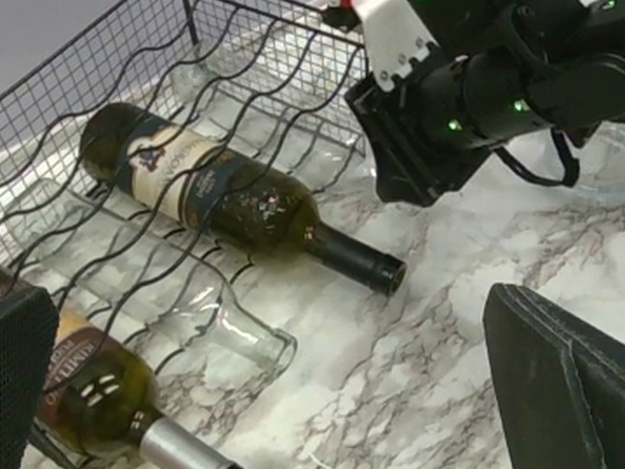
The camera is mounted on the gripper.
(1) Camera-wise, the spot at column 463, row 203 or the spot at column 432, row 16, which is closer? Answer in a sentence.
Solution: Out of the spot at column 463, row 203 and the spot at column 432, row 16, closest to the camera is the spot at column 432, row 16.
(2) Taking 1000 mm as the threshold, is the spot at column 490, row 227 beyond it from the camera? Yes or no?
Solution: no
(3) Is the spot at column 129, row 454 more than 200 mm from where the picture was taken? Yes or no?
Solution: yes
(4) The spot at column 463, row 203 from the spot at column 361, row 455, distance? Answer in a sentence.
Solution: The 3D distance between the spot at column 463, row 203 and the spot at column 361, row 455 comes to 242 mm.
(5) How far back from the lens is the spot at column 361, row 455? Answer in a sentence.
Solution: Seen from the camera, the spot at column 361, row 455 lies at a depth of 521 mm.
(6) In this photo, does the spot at column 396, row 346 lie less than 1000 mm from the point the shot was taken from? Yes or no?
Solution: yes
(7) In this picture, how far from the camera is the spot at column 403, row 344? Answer in a sentence.
Solution: The photo places the spot at column 403, row 344 at a depth of 571 mm.
(8) Distance from the spot at column 432, row 16 to the spot at column 490, row 227? Answer in a sentence.
Solution: The direct distance between the spot at column 490, row 227 and the spot at column 432, row 16 works out to 268 mm.
